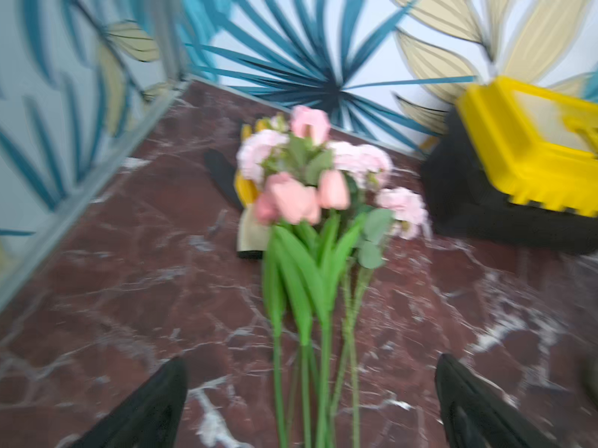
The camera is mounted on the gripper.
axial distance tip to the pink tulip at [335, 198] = 206 millimetres
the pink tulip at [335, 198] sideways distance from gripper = right by 28 millimetres
